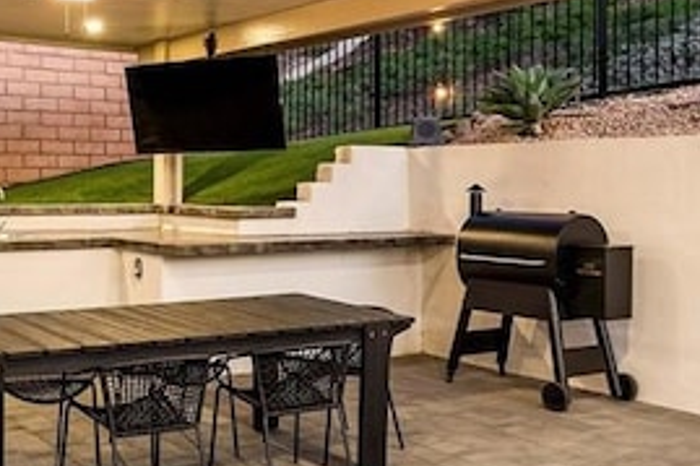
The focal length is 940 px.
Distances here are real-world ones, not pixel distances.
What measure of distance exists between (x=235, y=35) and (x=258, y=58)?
46.5 inches

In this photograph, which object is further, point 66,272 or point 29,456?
point 66,272

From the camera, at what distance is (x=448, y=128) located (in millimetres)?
9215

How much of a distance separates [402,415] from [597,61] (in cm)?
435

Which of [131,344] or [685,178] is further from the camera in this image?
[685,178]

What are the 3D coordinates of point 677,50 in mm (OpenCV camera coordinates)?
(2651, -1529, 8435)

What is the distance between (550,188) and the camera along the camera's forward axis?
268 inches

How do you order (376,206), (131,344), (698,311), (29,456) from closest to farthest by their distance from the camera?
(131,344) → (29,456) → (698,311) → (376,206)

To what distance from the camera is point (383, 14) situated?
6163mm

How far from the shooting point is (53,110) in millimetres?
9119

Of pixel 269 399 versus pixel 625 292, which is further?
pixel 625 292

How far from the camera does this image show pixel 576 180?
21.8 ft

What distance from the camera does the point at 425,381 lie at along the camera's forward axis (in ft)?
21.9

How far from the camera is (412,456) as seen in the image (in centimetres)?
487

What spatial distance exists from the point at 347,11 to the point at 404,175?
1.68m

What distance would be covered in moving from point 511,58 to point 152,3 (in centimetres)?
423

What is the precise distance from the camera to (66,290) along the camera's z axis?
662cm

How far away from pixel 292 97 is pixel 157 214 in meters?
3.84

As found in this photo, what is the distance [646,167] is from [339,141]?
180 inches

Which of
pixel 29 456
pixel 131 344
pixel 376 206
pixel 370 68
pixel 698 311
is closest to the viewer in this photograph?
pixel 131 344

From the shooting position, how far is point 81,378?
13.0ft

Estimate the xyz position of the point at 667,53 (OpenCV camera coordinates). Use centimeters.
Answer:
(258, -152, 847)

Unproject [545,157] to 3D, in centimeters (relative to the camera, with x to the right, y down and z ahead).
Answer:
(129, -53, 683)
